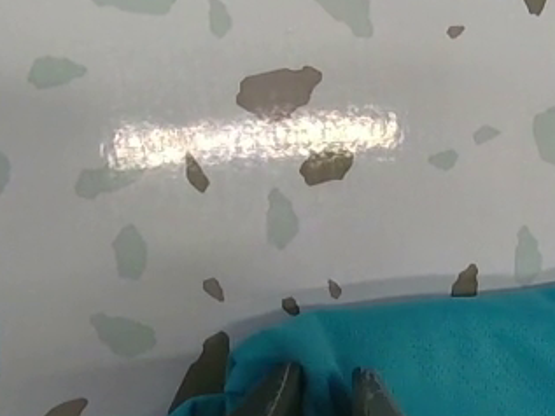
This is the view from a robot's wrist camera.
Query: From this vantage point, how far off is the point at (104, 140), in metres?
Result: about 0.150 m
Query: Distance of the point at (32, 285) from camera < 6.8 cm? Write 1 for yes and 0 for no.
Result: 0
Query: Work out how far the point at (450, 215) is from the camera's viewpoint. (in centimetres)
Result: about 17.7 cm
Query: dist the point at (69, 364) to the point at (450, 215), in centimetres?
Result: about 9.9 cm
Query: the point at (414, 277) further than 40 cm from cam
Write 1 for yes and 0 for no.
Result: 0
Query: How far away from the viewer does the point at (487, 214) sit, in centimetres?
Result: about 18.1 cm
